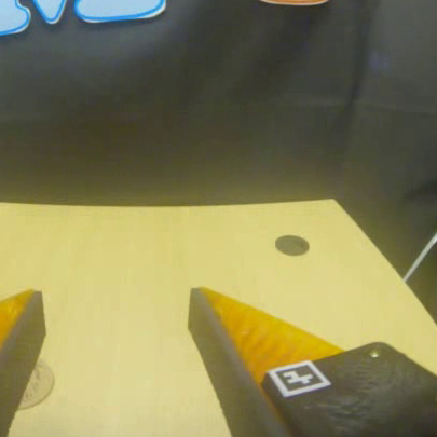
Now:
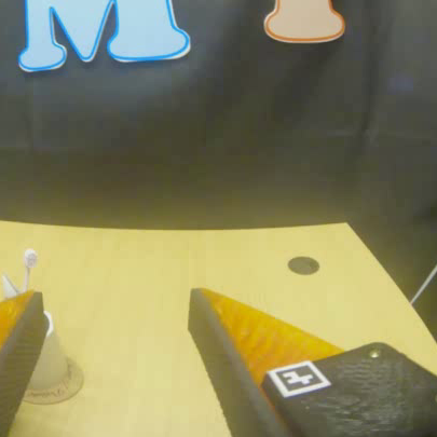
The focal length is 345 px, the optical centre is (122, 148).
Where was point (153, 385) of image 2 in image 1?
[135, 384]
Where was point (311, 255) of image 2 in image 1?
[299, 234]
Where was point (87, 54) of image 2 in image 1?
[53, 15]
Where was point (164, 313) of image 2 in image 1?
[142, 295]
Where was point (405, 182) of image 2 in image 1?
[395, 156]
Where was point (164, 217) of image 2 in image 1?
[138, 192]
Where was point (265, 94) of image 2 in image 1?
[247, 58]
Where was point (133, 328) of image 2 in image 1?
[108, 317]
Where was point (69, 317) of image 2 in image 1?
hidden
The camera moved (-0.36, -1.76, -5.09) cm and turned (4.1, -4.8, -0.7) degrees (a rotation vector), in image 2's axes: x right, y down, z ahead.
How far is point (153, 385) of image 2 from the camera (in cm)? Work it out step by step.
Match in image 1: (135, 384)
Lens distortion: too large to triangulate
Depth by eye ≈ 27.5 cm
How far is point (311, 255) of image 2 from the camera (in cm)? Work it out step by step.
Match in image 1: (299, 234)
Lens distortion: too large to triangulate
Depth by eye ≈ 49.2 cm
